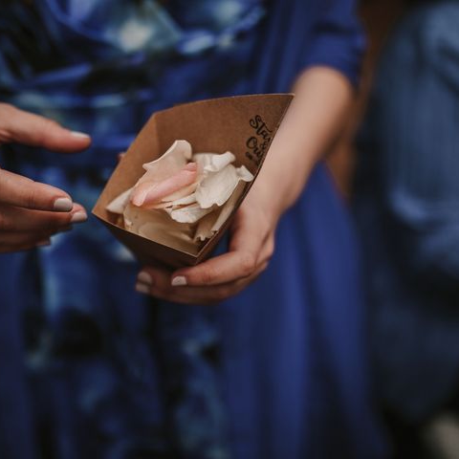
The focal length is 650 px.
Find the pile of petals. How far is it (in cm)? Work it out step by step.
Location: (183, 196)
Edge pixels: (120, 223), (246, 169)
Apparent size = √((246 - 120)² + (223 - 169)²) = 137 px
True size ≈ 7.4 cm
Depth = focal length × true size / apparent size = 650 × 7.4 / 137 = 35.1 cm
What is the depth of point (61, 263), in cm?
49.5
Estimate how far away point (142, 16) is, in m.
0.455
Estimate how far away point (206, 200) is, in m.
0.343
